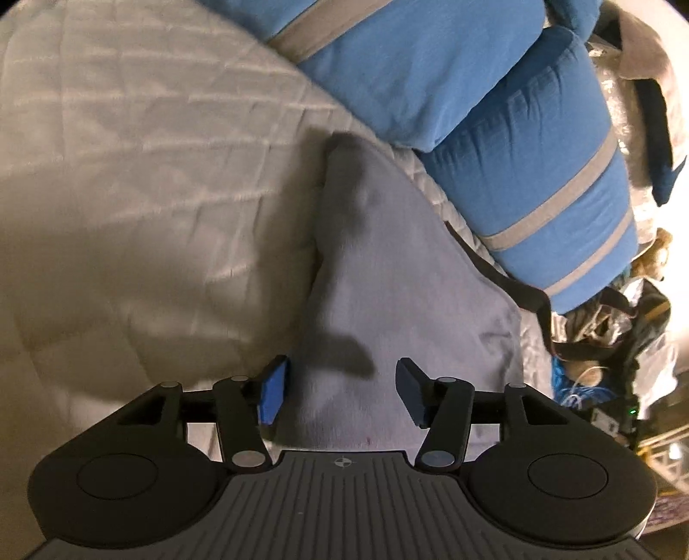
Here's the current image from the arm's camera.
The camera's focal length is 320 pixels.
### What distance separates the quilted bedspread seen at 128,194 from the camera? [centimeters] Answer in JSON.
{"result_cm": 12.4}

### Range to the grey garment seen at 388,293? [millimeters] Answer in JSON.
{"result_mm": 198}

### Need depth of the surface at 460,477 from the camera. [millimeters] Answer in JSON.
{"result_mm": 54}

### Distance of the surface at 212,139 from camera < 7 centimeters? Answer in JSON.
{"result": false}

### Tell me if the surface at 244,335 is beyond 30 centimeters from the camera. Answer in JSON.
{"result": false}

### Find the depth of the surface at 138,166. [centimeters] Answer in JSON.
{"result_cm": 13.0}

